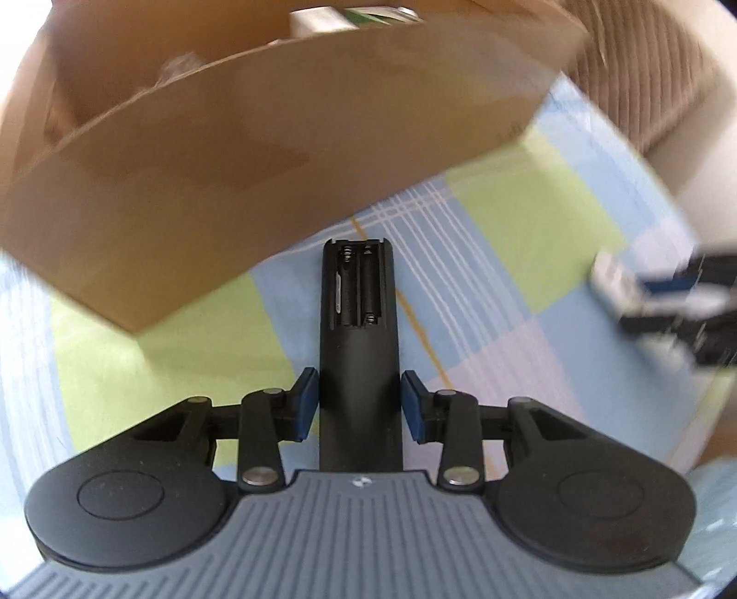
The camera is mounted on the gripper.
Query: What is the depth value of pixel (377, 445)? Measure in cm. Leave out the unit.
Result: 13.2
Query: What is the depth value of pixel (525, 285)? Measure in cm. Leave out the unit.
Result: 20.4
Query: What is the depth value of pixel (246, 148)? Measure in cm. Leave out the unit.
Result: 10.0
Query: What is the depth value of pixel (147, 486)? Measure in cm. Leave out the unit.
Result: 5.0
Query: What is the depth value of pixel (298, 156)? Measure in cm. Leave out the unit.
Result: 12.0
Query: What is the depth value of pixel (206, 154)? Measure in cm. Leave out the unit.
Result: 9.1
